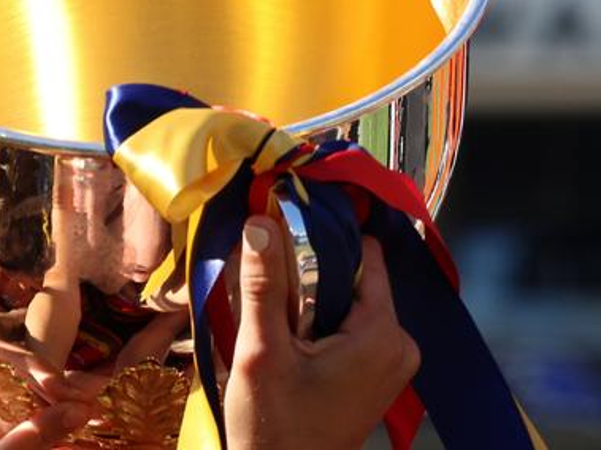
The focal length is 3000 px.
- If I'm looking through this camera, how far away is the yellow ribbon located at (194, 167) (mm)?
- Depth: 1069 mm.
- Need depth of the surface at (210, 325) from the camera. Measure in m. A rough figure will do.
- It's 1.10 m away.
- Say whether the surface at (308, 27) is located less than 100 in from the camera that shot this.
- Yes
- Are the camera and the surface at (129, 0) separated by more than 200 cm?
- No
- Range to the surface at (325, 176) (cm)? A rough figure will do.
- Maybe 109 cm.
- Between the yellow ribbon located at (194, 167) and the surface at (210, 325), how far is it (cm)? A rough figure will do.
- Around 7 cm, point to point.
